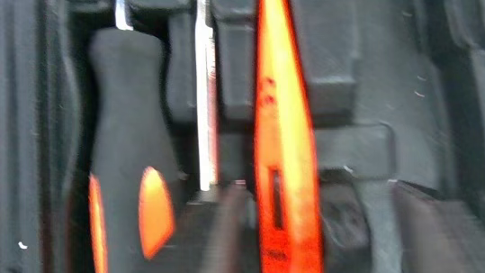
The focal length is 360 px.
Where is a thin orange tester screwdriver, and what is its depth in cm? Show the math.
Location: (281, 182)
Endpoints: (254, 179), (318, 175)
Size in pixels = √((318 - 254)² + (179 - 175)²) = 64 px
Actual size ≈ 1.9 cm
Distance from the camera = focal length · actual size / size in pixels = 360 · 1.9 / 64 = 10.7 cm
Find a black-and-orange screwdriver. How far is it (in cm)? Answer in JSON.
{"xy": [131, 182], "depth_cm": 9.2}
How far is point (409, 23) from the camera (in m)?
0.126
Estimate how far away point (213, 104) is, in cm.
10.3
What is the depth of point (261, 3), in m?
0.105
